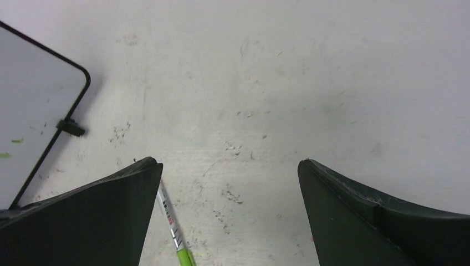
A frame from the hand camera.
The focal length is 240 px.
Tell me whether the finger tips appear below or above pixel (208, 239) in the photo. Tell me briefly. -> The finger tips appear above pixel (208, 239) in the photo.
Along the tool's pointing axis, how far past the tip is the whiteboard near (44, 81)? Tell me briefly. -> About 15.9 cm along the axis.
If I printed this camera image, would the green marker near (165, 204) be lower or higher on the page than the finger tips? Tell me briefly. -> In the camera image, the green marker near (165, 204) appears lower than the finger tips.
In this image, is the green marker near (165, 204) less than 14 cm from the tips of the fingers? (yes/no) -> no
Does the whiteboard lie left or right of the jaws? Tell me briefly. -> I'm going with left.
